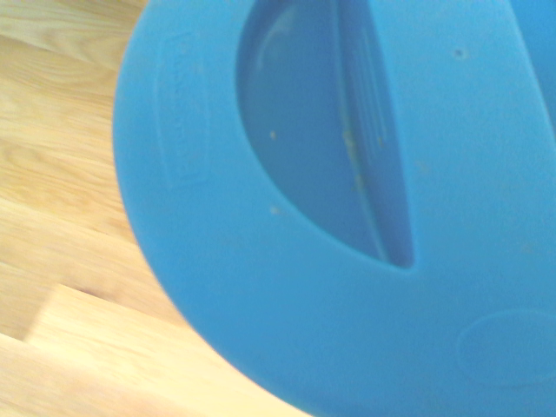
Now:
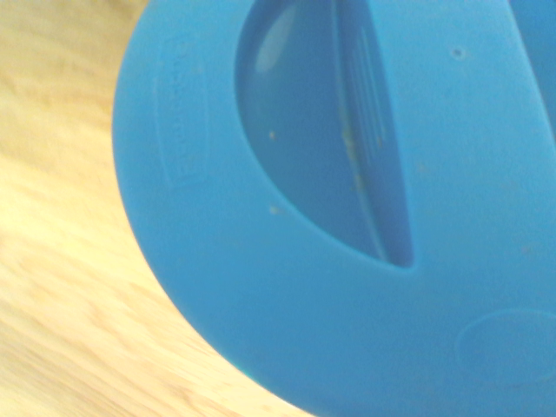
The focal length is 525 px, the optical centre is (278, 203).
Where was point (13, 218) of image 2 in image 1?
out of view
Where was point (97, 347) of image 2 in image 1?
out of view
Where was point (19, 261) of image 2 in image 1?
out of view
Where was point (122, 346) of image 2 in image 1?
out of view
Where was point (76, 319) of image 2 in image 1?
out of view
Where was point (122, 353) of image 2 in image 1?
out of view
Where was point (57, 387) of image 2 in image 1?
out of view
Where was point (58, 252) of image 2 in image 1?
out of view
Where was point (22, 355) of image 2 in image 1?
out of view
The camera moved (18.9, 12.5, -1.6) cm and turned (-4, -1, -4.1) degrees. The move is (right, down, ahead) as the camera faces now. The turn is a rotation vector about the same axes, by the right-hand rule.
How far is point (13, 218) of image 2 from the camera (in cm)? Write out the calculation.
In image 1: out of view, so can't triangulate
Depth ≈ 41.9 cm
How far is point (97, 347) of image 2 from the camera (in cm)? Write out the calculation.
In image 1: out of view, so can't triangulate
Depth ≈ 39.0 cm
